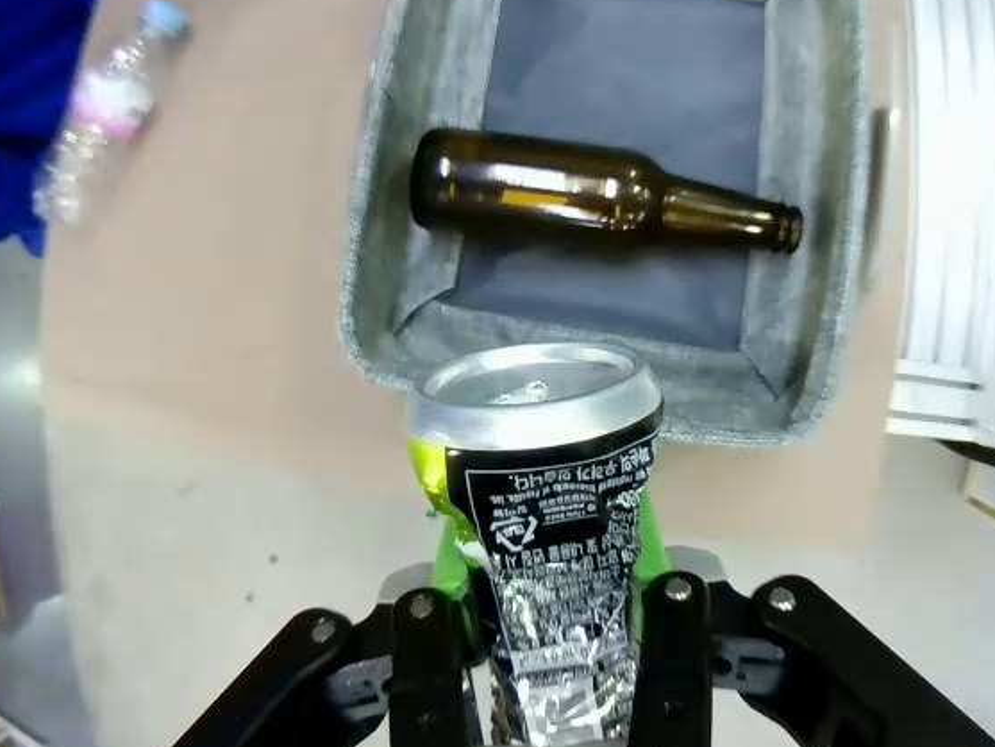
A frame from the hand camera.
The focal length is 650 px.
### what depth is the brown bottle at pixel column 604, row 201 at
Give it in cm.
29.8 centimeters

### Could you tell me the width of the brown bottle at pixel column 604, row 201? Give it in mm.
44 millimeters

